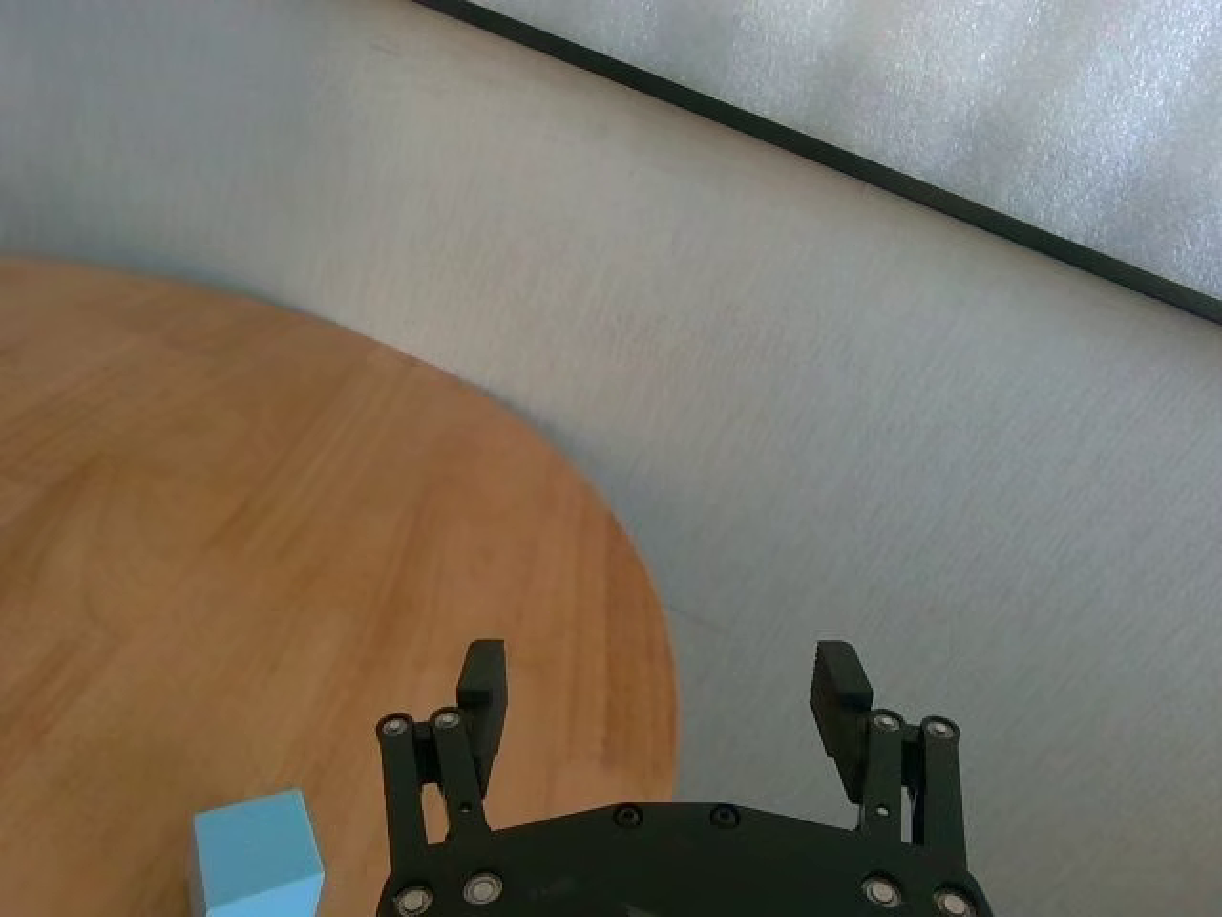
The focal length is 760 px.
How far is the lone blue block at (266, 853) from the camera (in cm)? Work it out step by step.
Real size ≈ 3.3 cm
Edges: (193, 853), (319, 853)
Apparent size = 319 - 193 = 126 px
Depth = focal length * real size / apparent size = 760 * 3.3 / 126 = 19.9 cm
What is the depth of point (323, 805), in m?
0.26
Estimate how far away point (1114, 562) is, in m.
0.52
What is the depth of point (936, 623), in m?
0.57
